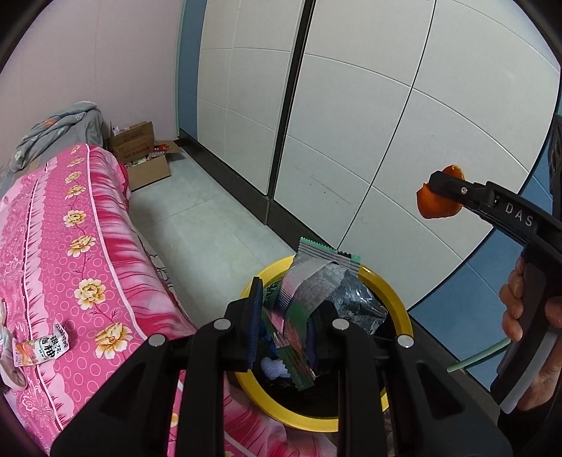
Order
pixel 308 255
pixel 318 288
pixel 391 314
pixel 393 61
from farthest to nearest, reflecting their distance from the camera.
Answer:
pixel 393 61 → pixel 391 314 → pixel 308 255 → pixel 318 288

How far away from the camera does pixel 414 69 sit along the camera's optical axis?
1.104 ft

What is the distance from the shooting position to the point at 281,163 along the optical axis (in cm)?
82.7

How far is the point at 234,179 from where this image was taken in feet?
3.74

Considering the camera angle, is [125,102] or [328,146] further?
[125,102]

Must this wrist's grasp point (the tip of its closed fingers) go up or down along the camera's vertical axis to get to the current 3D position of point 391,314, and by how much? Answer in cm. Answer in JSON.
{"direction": "down", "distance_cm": 10.5}

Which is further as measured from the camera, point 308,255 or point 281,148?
point 281,148

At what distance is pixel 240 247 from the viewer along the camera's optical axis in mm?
1004

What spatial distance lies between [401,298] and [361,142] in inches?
21.22

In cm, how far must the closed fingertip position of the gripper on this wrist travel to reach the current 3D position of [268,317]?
2.5

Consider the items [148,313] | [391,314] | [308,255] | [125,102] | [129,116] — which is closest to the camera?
[308,255]

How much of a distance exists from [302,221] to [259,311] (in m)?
0.80

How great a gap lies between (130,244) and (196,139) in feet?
3.99

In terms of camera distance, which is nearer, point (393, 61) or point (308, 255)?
point (308, 255)

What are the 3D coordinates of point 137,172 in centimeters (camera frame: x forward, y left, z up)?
(111.0, 91.7, 35.2)

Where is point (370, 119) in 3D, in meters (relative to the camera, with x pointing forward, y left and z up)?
(0.497, -0.238, 0.294)

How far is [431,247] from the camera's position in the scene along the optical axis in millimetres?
507

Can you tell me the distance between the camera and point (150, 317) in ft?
0.69

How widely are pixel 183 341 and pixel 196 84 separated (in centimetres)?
139.9

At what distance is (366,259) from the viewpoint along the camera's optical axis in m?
0.71

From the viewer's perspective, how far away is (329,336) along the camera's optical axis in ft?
0.24

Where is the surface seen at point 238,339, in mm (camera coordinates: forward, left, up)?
(72, 16, -41)

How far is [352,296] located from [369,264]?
672mm

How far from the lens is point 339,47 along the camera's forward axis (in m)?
0.43

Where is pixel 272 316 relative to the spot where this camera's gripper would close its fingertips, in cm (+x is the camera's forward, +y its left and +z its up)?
(-2.2, 0.5, -1.2)

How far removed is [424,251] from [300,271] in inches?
23.16

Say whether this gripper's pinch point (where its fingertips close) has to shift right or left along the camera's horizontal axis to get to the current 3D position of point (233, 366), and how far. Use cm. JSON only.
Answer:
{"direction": "left", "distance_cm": 1.7}
